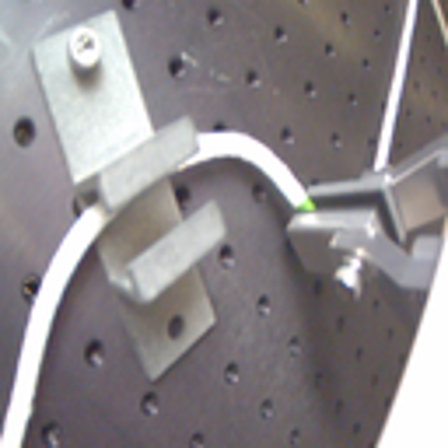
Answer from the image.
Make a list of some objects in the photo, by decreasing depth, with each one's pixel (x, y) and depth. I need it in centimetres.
- metal bracket: [113, 155]; 10.6 cm
- silver screw: [85, 50]; 9.8 cm

